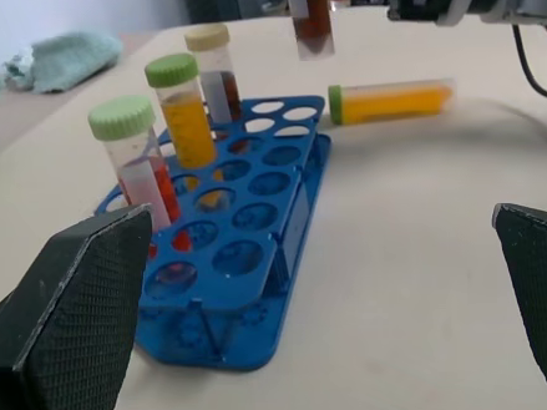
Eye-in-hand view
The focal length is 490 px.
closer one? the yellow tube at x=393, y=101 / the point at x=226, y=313 The point at x=226, y=313.
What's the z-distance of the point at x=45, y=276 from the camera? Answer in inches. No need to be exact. Approx. 3 in.
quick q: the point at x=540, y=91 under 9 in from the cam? No.
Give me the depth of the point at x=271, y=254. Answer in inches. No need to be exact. Approx. 10 in.
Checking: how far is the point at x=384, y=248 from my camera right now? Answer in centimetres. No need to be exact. Approx. 31 cm.
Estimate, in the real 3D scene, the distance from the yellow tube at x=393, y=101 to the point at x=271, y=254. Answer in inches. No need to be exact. Approx. 10 in.
